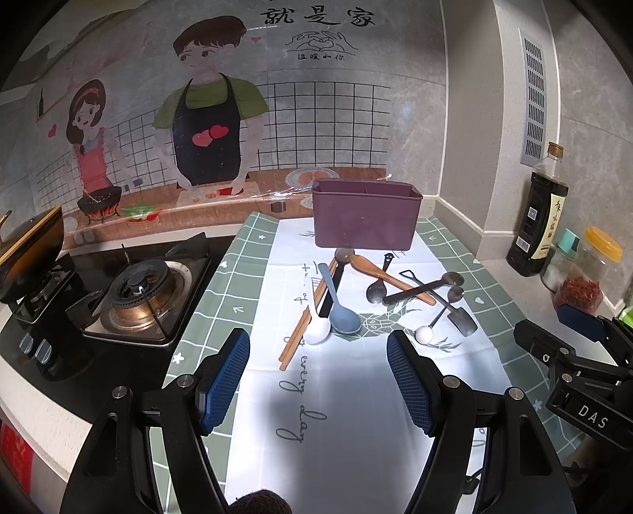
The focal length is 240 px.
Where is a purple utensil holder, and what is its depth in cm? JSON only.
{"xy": [366, 217], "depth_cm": 39.6}
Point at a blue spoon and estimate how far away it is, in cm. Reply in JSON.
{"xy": [342, 316], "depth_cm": 29.4}
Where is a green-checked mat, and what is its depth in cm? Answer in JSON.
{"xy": [221, 301], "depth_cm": 30.8}
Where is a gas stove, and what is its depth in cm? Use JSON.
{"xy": [139, 292], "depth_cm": 28.8}
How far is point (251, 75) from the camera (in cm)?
36.6
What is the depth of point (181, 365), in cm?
21.2
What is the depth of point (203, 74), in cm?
34.7
